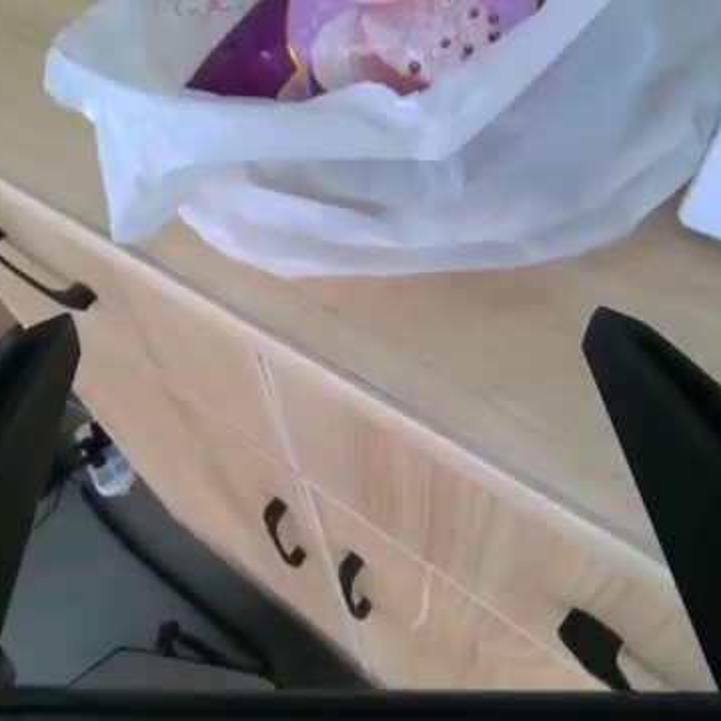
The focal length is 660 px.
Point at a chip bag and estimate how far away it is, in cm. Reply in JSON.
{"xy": [331, 41], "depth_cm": 21.3}
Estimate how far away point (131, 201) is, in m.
0.23
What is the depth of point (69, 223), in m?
0.34
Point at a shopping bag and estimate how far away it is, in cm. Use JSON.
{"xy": [453, 163], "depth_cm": 22.1}
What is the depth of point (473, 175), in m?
0.22
